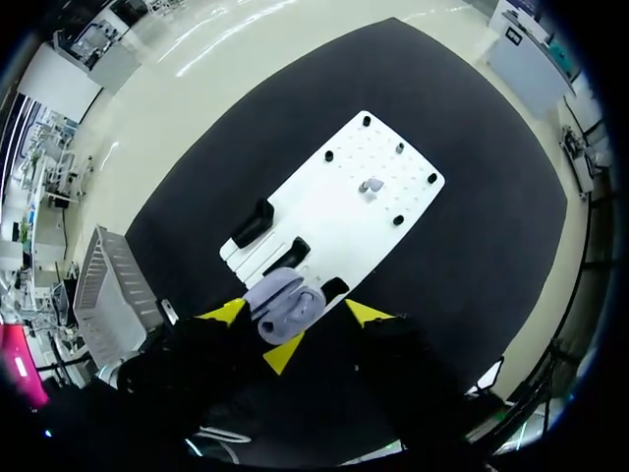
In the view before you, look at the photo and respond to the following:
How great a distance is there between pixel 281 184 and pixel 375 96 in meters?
0.211

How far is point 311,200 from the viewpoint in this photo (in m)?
0.261

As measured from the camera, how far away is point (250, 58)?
32.6 centimetres

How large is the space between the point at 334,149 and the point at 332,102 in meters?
0.092

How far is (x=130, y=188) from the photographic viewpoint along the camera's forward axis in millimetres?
339

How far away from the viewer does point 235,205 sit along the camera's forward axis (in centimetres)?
28.2

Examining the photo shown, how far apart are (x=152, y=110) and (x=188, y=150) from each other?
251 mm

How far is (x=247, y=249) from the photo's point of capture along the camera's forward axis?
266 millimetres

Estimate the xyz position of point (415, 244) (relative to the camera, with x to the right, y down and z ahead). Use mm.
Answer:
(144, 19, 240)

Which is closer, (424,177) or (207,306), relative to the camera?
(424,177)

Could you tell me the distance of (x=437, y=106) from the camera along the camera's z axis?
0.828 feet

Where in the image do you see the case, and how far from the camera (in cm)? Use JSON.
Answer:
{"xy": [285, 300], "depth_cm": 12.2}

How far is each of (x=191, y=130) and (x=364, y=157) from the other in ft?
1.039

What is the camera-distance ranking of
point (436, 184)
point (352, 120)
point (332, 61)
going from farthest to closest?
point (332, 61) > point (352, 120) > point (436, 184)

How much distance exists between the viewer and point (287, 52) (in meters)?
0.314

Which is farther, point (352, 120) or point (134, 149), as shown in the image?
point (134, 149)

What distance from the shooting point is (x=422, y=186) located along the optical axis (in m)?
0.240

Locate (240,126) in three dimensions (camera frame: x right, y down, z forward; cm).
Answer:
(-10.1, -16.8, 29.8)

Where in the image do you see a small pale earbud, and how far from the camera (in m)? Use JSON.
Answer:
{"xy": [371, 184], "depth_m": 0.223}
